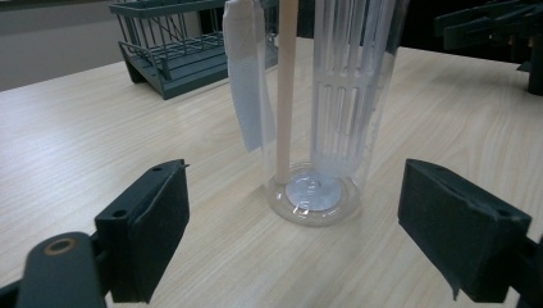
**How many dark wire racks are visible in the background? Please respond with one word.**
One

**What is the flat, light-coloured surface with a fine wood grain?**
A tabletop

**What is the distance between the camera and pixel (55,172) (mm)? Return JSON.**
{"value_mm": 235}

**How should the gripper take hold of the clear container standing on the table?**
It should close gently around the sides and keep the container upright so that its contents do not spill out.

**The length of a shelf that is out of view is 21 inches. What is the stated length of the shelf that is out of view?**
The stated length of the shelf is 21 inches.

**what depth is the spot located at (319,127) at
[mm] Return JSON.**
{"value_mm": 147}

